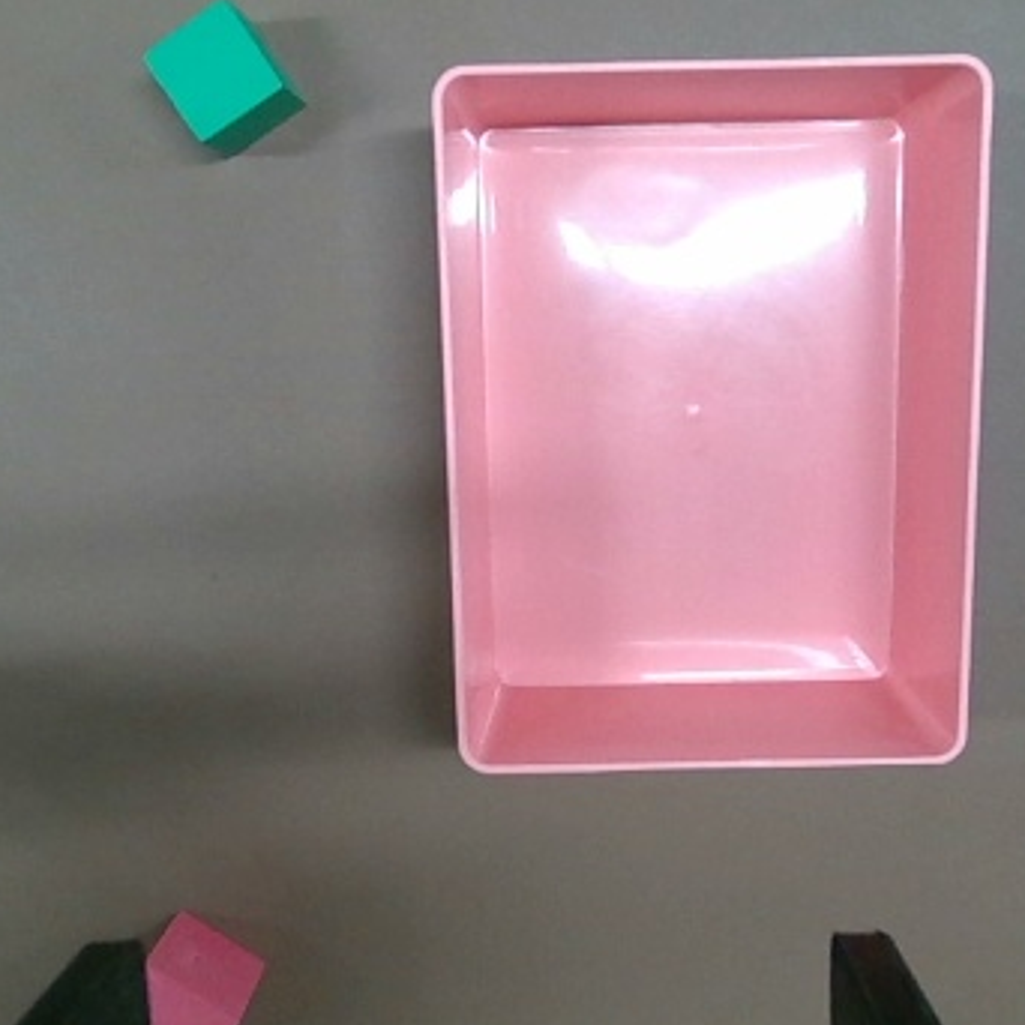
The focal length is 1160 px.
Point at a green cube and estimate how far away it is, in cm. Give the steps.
Position in the image: (211, 67)
Edges: (177, 112), (268, 49)
Span in the image = √((268 - 177)² + (112 - 49)²) = 111 px
Real span ≈ 5.3 cm
Distance from the camera = focal length × real span / span in the image = 1160 × 5.3 / 111 = 55.4 cm
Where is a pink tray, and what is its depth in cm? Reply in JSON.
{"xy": [717, 268], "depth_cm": 60.8}
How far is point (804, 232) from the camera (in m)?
0.604
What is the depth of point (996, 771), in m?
0.658
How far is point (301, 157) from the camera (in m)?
0.600
